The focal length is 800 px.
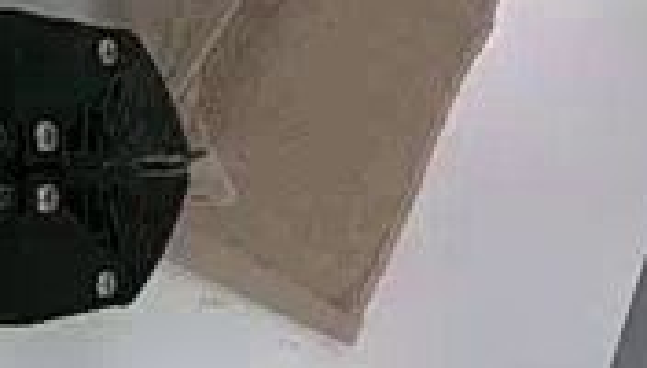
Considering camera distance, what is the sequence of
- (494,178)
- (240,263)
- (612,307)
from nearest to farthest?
(240,263), (494,178), (612,307)

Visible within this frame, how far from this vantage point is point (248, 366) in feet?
1.28

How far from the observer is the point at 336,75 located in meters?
0.41

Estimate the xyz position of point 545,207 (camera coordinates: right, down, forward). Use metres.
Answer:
(0.147, 0.016, 0.513)

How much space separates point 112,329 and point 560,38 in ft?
1.09

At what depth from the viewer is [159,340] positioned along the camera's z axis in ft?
1.20

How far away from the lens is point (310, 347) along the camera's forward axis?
1.349 feet

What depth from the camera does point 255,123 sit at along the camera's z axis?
0.38 meters

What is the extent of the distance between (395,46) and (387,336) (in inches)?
6.23

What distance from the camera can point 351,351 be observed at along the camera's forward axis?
1.400 feet

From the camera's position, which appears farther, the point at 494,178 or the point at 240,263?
the point at 494,178

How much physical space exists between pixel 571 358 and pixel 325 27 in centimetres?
29.4

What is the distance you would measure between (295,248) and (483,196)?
13.8 centimetres

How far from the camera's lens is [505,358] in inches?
19.55

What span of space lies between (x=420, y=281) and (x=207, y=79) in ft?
0.56

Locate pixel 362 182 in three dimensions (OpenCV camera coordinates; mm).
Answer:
(21, -1, 419)

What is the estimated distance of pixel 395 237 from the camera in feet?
1.43

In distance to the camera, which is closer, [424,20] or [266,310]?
[266,310]

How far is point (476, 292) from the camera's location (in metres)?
0.48

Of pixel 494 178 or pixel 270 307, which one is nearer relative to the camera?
pixel 270 307

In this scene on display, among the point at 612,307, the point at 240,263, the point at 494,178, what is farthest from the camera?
the point at 612,307

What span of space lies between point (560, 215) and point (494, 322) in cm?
9.0

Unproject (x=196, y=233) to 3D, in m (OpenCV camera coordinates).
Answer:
(-0.054, 0.022, 0.368)
